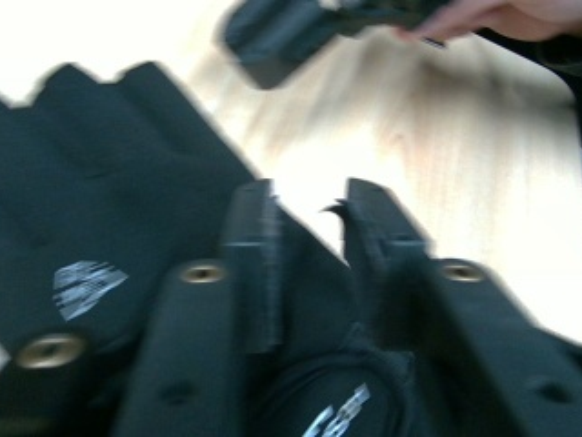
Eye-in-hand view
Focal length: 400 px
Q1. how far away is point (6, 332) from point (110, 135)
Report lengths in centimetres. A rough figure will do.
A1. 9

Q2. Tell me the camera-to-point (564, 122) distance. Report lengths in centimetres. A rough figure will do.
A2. 30

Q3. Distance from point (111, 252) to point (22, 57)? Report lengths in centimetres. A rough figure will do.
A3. 12

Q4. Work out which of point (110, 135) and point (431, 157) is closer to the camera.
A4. point (110, 135)

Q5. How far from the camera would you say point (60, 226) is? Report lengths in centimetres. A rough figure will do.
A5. 14

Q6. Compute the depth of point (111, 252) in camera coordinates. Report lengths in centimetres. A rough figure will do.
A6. 14

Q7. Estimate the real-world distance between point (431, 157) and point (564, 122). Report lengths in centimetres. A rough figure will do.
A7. 14

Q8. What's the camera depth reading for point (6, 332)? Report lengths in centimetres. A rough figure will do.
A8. 11

